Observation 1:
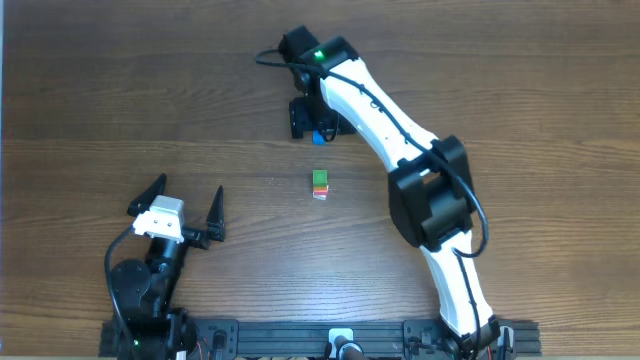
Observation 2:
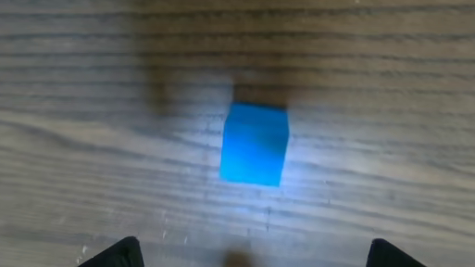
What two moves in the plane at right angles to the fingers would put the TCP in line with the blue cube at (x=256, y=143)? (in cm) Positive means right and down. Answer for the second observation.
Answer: (-0.1, -2.2)
